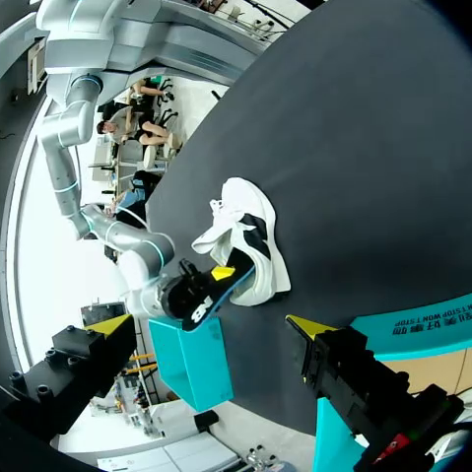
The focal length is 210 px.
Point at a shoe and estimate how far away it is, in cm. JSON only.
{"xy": [243, 226], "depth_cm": 40.0}
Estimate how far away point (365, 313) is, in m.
0.254
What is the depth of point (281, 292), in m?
0.413
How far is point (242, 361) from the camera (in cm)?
51.8
